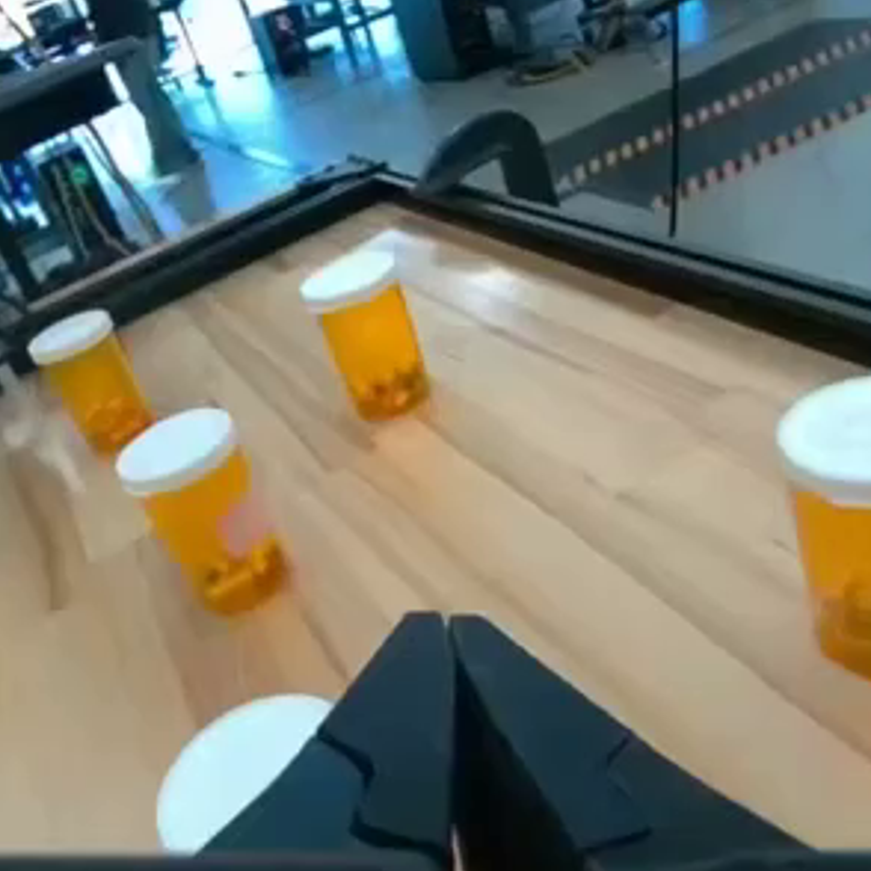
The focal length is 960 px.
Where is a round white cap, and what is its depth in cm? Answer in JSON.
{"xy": [247, 745], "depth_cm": 20.4}
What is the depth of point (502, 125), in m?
0.66
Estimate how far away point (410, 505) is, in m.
0.38
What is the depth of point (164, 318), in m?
0.69
